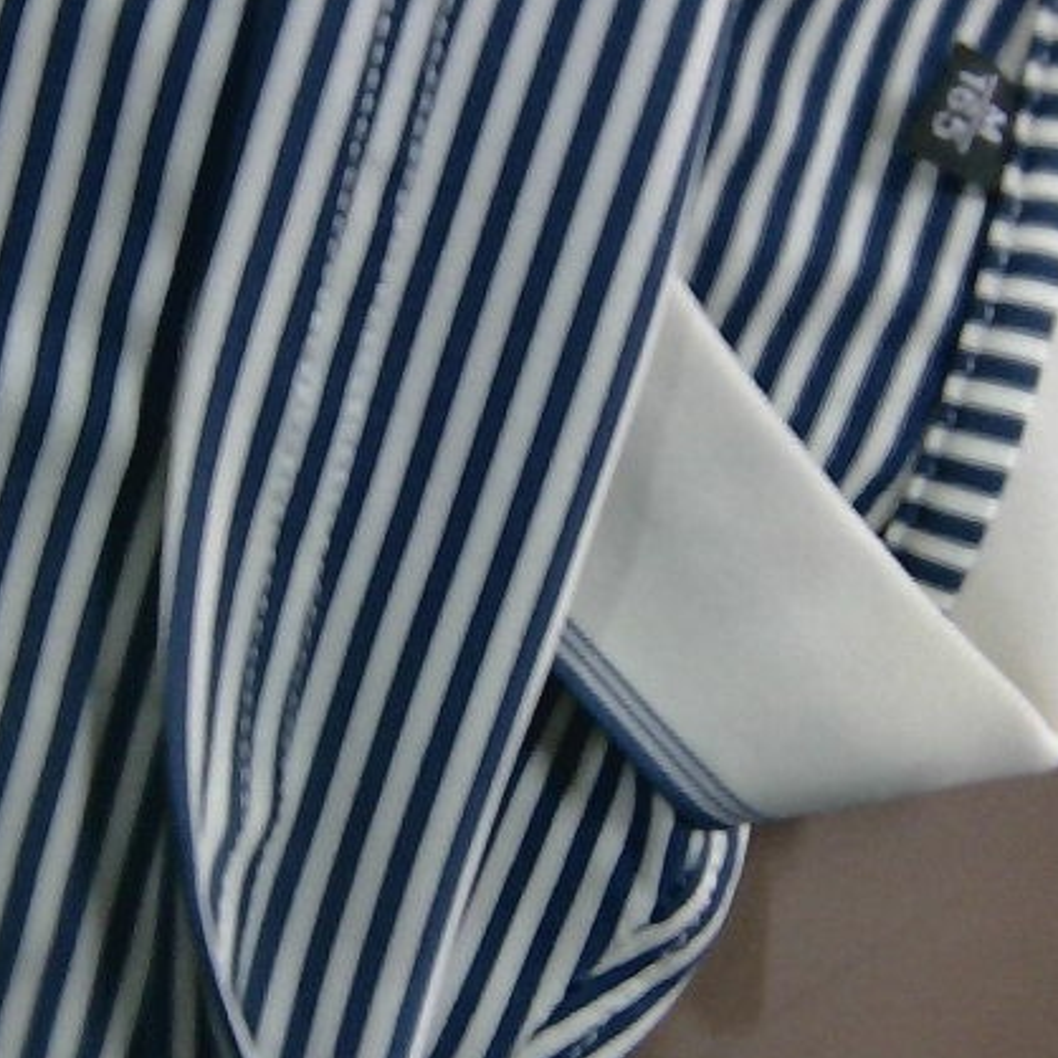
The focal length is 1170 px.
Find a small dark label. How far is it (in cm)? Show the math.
Pixel: (965, 117)
Edges: (944, 169), (995, 67)
Size in the image = √((995 − 944)² + (169 − 67)²) = 114 px
Actual size ≈ 1.4 cm
Distance = focal length × actual size / size in the image = 1170 × 1.4 / 114 = 14.4 cm
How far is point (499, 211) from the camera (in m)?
0.129
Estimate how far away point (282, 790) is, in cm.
13.5
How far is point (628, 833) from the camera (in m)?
0.146
